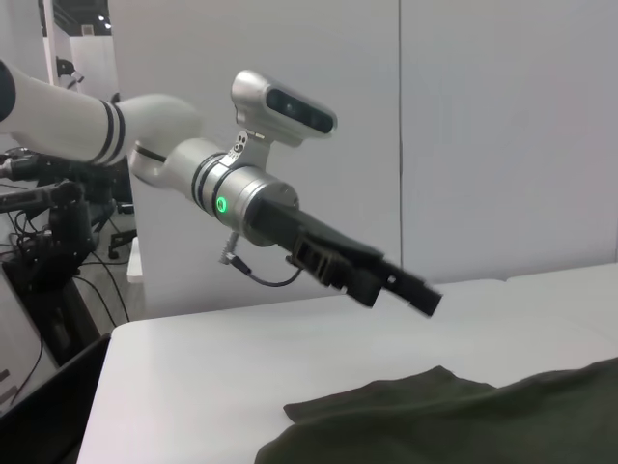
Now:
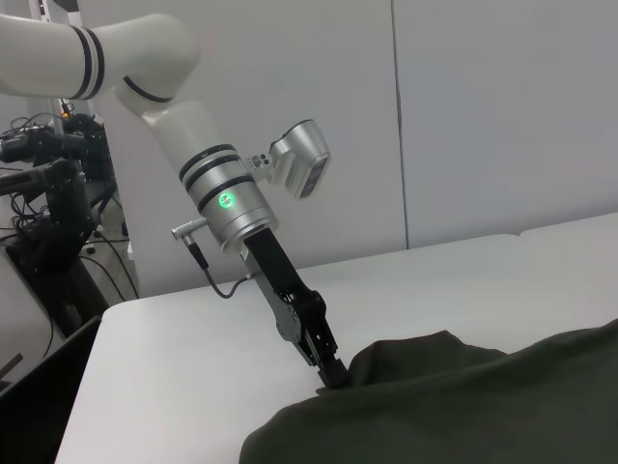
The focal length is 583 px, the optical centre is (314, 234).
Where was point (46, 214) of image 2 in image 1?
[48, 233]
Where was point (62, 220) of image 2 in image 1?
[63, 240]
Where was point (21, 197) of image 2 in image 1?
[24, 215]
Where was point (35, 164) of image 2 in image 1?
[39, 184]
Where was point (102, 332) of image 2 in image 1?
[113, 348]
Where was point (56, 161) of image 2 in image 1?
[62, 183]
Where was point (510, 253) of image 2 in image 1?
[498, 297]
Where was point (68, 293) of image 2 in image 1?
[59, 312]
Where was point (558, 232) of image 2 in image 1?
[543, 280]
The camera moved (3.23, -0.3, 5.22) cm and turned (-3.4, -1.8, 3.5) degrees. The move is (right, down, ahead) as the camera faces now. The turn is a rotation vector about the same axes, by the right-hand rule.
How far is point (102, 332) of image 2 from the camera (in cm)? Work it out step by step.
Match in image 1: (113, 348)
Lens distortion: small
With the camera's turn undone = (113, 348) rotated by (3.4, 1.8, -3.5) degrees = (141, 323)
Parallax in x = 141 − 102 = 39 px
Pixels from centre = 141 − 314 = -173 px
Depth = (focal length × move right − pixels from centre × move ahead) ÷ parallax = (583 × 3.23 − (-173) × 5.22) ÷ 39 = (1883.09 − (-903.06)) ÷ 39 = 2786.15 ÷ 39 = 71.4 cm
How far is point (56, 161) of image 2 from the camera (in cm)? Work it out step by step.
Match in image 1: (62, 183)
Lens distortion: small
With the camera's turn undone = (62, 183) rotated by (3.4, 1.8, -3.5) degrees = (78, 164)
Parallax in x = 78 − 56 = 22 px
Pixels from centre = 78 − 314 = -236 px
Depth = (focal length × move right − pixels from centre × move ahead) ÷ parallax = (583 × 3.23 − (-236) × 5.22) ÷ 22 = (1883.09 − (-1231.92)) ÷ 22 = 3115.01 ÷ 22 = 141.6 cm
